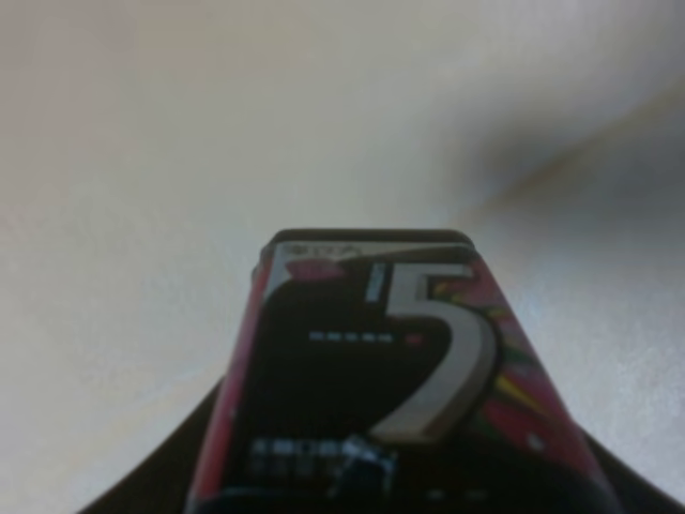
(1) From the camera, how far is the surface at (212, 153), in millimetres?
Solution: roughly 251 millimetres
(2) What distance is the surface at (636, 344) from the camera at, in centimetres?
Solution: roughly 25.1 centimetres
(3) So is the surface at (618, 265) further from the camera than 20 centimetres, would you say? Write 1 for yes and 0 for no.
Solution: 1
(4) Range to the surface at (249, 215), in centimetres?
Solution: roughly 25.3 centimetres
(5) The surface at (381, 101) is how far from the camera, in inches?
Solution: roughly 9.6 inches
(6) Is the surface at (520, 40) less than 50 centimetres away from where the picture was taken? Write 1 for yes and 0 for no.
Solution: 1
